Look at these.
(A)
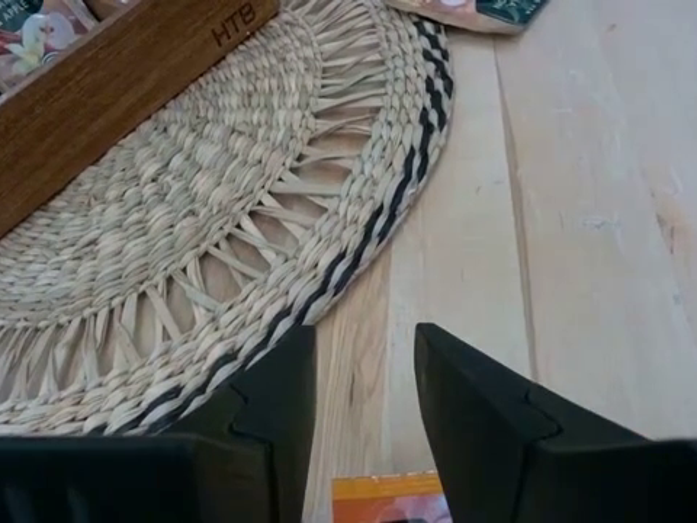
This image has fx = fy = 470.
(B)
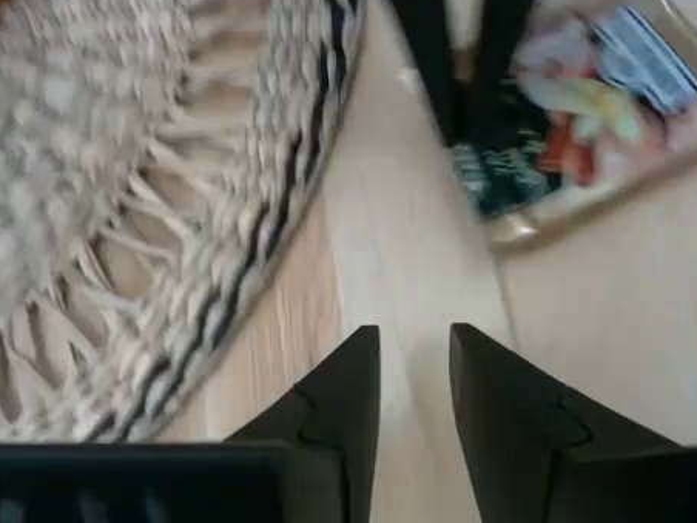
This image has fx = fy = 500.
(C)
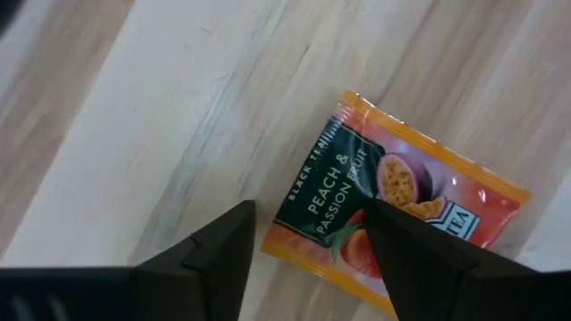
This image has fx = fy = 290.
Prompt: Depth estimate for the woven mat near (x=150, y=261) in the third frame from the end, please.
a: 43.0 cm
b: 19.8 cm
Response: b

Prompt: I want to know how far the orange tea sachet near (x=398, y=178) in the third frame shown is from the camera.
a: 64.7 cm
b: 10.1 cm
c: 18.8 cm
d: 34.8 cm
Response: b

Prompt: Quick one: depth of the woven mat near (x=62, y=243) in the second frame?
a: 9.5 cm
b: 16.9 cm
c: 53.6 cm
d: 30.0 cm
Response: b

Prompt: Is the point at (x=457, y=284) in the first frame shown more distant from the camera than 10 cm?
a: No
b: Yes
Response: b

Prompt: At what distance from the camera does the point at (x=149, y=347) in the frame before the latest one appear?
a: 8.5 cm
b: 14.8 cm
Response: b

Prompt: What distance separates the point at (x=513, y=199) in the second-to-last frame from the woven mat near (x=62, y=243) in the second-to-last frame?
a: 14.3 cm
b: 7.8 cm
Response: a

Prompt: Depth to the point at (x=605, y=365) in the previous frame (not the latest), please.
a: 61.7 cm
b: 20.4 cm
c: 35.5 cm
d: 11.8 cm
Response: d

